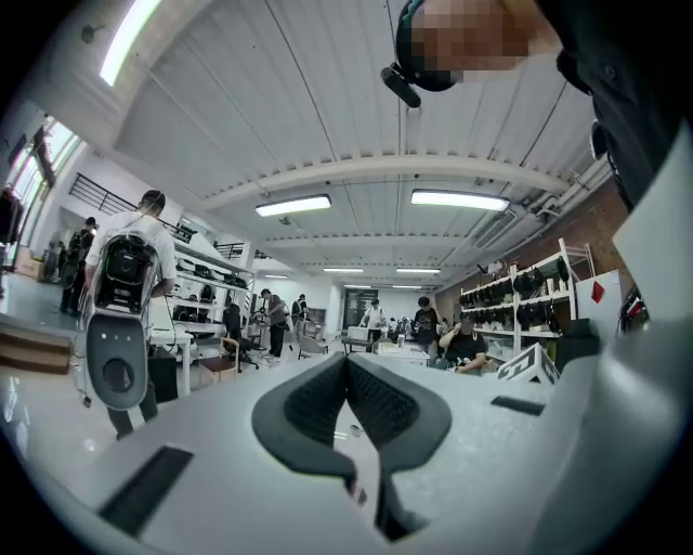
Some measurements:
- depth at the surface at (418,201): 1741mm.
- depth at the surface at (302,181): 1830mm.
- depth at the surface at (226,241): 5699mm.
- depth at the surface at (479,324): 2820mm.
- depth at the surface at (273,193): 2330mm.
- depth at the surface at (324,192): 2307mm.
